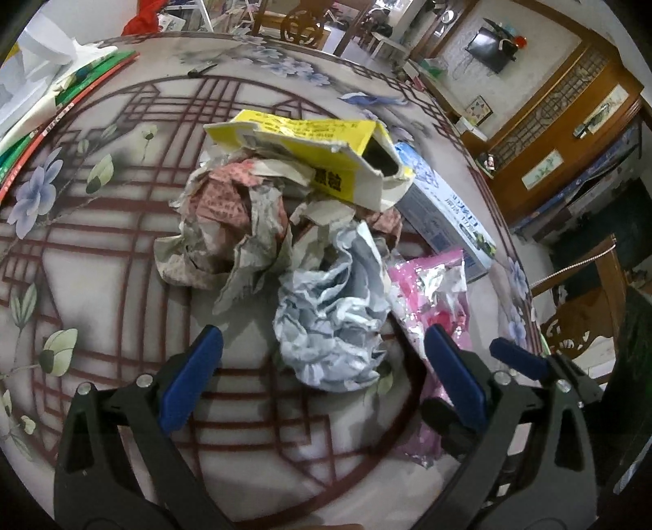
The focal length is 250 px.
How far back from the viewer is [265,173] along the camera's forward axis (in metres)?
0.093

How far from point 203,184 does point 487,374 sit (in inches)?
5.12

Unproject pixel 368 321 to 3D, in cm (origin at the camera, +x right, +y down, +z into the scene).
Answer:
(1.7, 2.6, 9.6)

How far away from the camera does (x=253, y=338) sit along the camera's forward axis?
13.4 cm

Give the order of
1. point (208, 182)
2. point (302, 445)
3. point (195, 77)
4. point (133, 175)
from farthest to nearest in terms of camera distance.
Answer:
point (195, 77)
point (133, 175)
point (302, 445)
point (208, 182)

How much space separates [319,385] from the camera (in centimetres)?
10.8

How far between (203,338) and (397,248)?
16.7 centimetres

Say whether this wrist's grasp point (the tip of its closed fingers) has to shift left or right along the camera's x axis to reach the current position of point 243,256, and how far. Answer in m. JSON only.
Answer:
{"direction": "left", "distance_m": 0.033}

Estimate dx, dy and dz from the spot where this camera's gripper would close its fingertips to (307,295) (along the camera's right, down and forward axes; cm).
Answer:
(-0.6, -1.9, -3.5)

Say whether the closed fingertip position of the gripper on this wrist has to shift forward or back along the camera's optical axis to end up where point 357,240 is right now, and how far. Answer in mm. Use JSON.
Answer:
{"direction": "back", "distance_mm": 30}

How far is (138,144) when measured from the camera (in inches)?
6.12

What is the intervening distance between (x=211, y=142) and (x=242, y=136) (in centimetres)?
9.2

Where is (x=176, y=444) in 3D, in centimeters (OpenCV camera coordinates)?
(-7.9, 10.1, 8.8)

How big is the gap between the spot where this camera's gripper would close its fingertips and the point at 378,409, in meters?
0.075

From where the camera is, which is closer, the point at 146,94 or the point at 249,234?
the point at 249,234

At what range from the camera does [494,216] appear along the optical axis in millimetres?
332

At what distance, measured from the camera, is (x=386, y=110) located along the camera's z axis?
1.132 ft

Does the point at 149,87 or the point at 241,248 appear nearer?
the point at 241,248

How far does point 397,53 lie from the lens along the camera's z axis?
10.108 feet

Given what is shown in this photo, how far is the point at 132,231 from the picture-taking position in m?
0.129

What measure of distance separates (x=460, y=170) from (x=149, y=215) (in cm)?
41.6

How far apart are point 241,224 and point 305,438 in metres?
0.121

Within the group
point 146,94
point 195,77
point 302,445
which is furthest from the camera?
point 195,77

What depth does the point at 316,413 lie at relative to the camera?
0.126m

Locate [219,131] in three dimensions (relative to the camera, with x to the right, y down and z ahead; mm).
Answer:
(-63, -75, 128)

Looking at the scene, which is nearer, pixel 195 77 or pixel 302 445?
pixel 302 445

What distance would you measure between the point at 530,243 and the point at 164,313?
3342 millimetres
